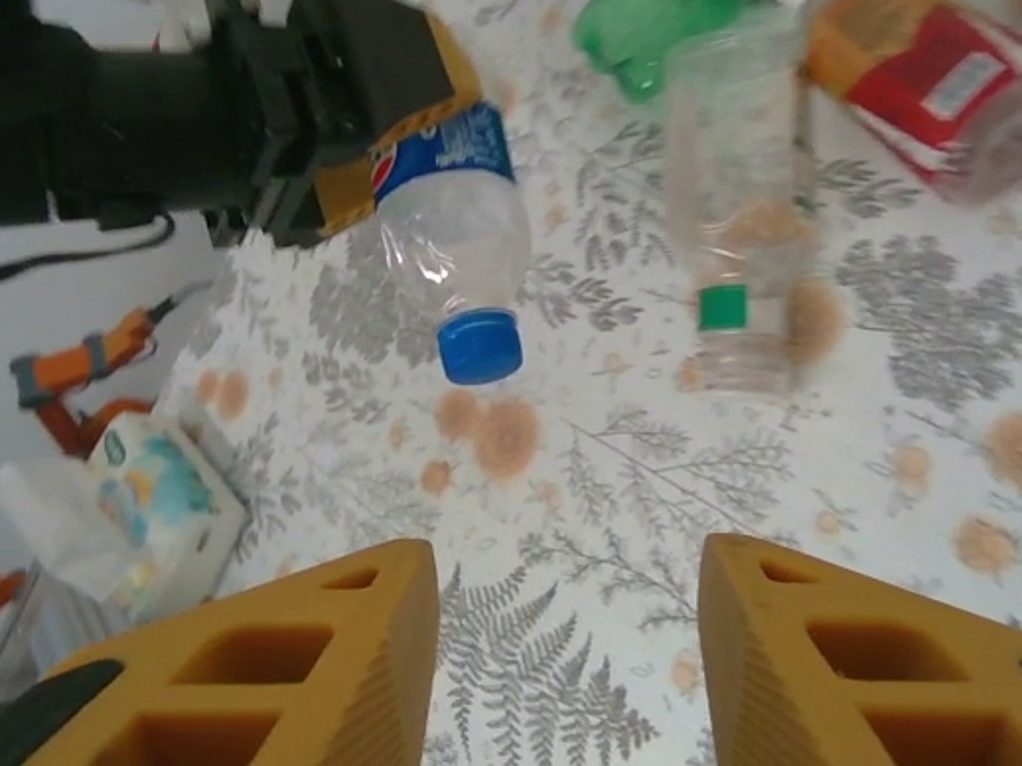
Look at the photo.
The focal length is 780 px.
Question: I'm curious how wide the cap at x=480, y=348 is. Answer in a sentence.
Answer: It measures about 29 millimeters.

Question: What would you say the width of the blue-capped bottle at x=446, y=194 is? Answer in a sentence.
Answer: That'd be about 55 millimeters.

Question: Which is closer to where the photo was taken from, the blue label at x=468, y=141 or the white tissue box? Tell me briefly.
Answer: Going with the blue label.

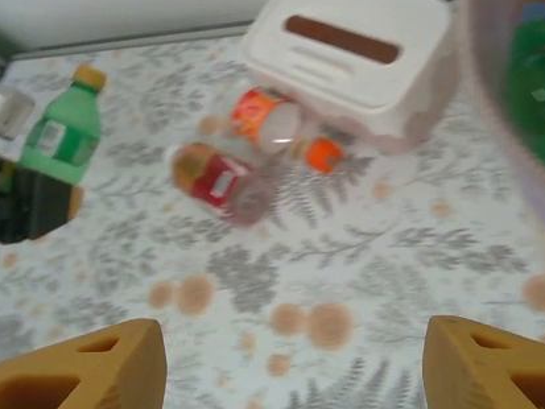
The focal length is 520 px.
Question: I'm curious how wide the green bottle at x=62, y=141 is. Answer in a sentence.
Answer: It measures about 54 millimeters.

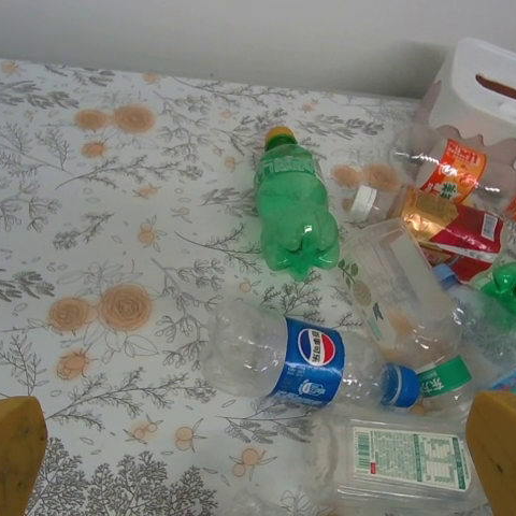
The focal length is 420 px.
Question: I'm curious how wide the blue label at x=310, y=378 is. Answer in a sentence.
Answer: It measures about 40 millimeters.

